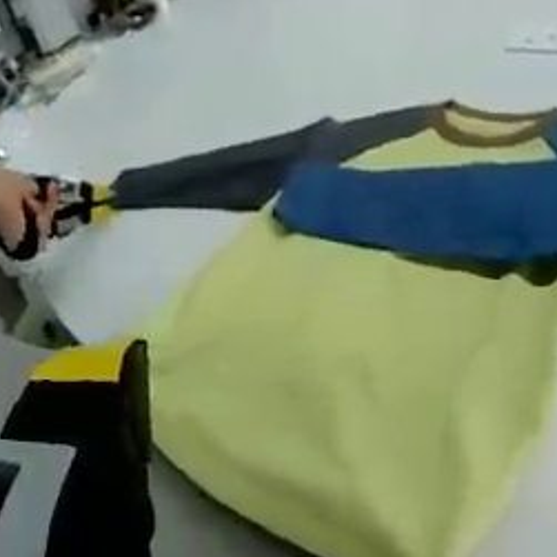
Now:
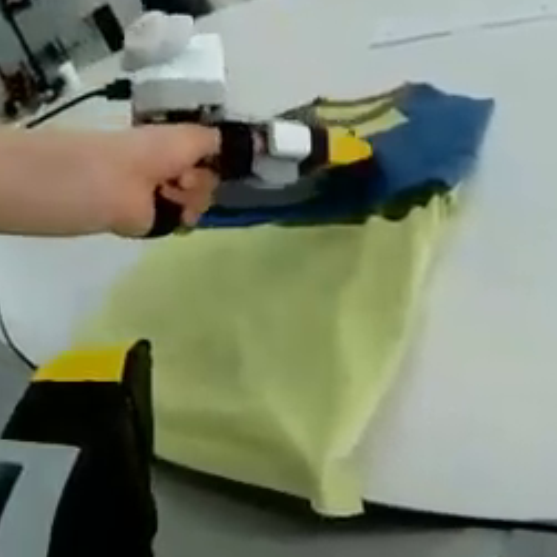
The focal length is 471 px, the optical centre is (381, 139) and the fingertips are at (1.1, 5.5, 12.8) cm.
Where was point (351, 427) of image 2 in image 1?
[466, 535]
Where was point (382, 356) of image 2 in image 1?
[509, 455]
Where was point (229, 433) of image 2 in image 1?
[318, 507]
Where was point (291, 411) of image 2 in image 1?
[396, 501]
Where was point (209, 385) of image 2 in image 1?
[296, 442]
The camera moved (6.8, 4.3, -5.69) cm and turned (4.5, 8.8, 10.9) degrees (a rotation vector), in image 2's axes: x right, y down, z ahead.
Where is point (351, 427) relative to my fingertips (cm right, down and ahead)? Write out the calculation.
In image 1: (466, 535)
Lens distortion: too large to triangulate
Depth by eye ≈ 21.4 cm
Right of the camera ≈ -1.5 cm
Down from the camera ≈ 15.1 cm
Offset = (right, down, depth) − fingertips = (-1.5, 15.1, 21.4) − (1.1, 5.5, 12.8) = (-2.6, 9.6, 8.6) cm
Between the fingers? no
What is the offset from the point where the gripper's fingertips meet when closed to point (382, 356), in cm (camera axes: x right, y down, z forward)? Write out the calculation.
In image 1: (509, 455)
Lens distortion: too large to triangulate
Depth by eye ≈ 25.6 cm
Right of the camera ≈ 0.1 cm
Down from the camera ≈ 12.7 cm
Offset = (right, down, depth) − fingertips = (0.1, 12.7, 25.6) − (1.1, 5.5, 12.8) = (-1.0, 7.2, 12.8) cm
Between the fingers? no
